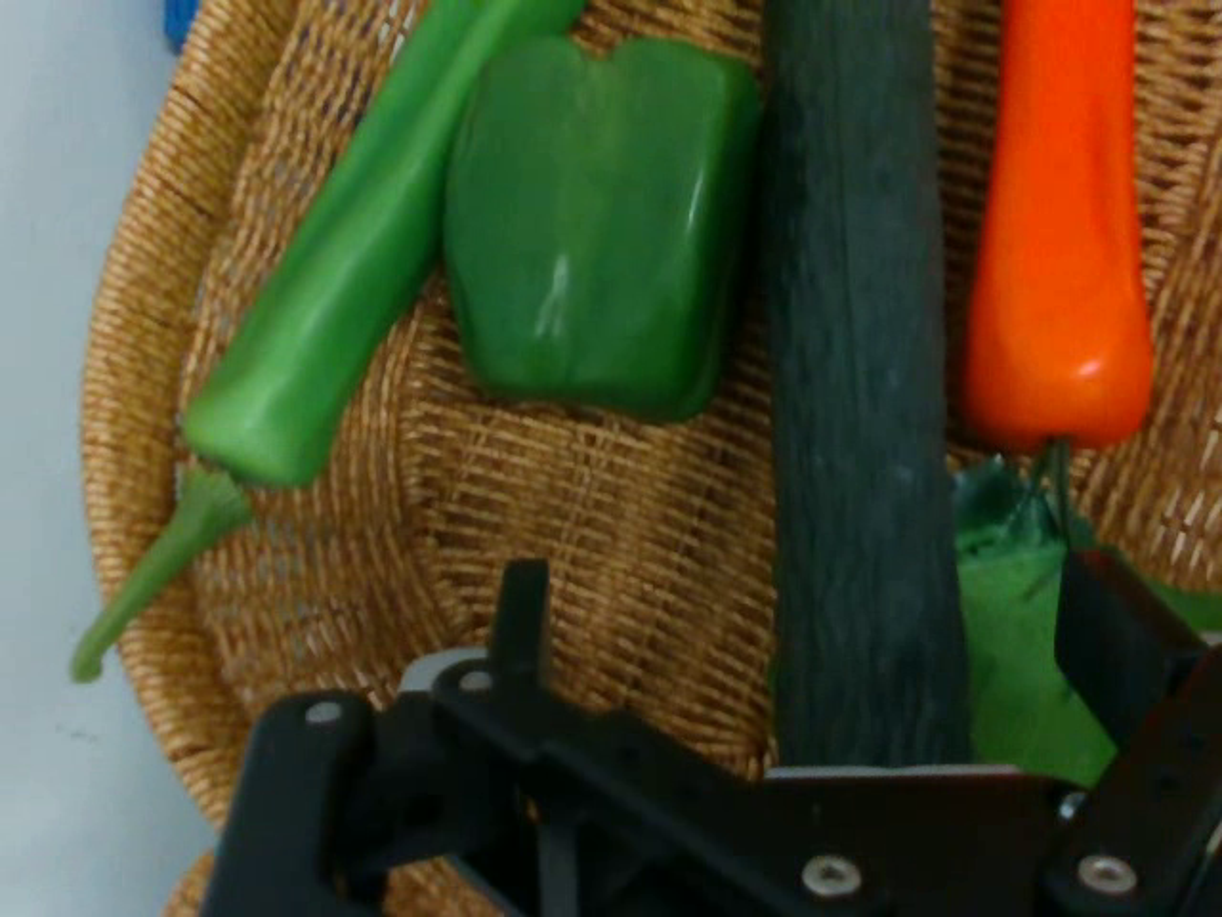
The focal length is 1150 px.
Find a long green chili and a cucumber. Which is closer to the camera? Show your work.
Long green chili: pixel (325, 325), depth: about 26.4 cm
Cucumber: pixel (860, 384), depth: about 22.7 cm
Depths: 22.7 < 26.4
Answer: cucumber
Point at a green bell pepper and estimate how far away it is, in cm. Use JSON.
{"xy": [590, 228], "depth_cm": 24.0}
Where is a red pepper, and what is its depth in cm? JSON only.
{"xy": [1060, 247], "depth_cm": 24.0}
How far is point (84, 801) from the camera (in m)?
0.43
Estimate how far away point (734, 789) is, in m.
0.11
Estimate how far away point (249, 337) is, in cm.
26.4
